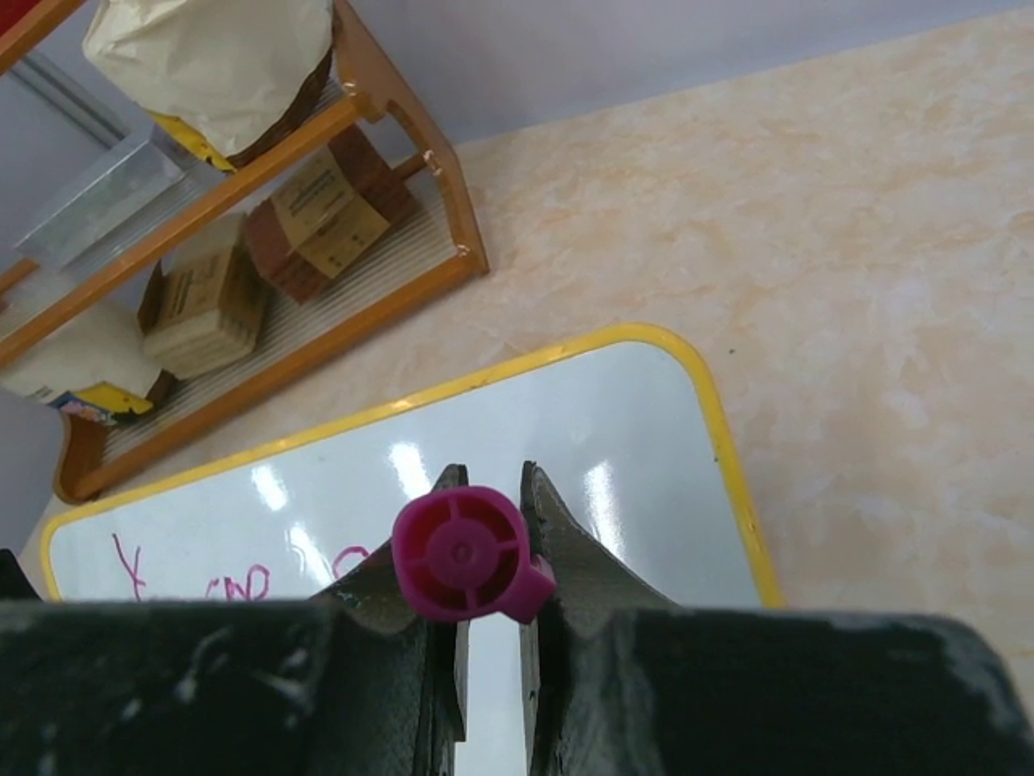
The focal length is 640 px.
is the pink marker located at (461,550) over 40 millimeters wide no
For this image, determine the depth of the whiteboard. about 201 millimeters
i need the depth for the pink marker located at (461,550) about 76 millimeters
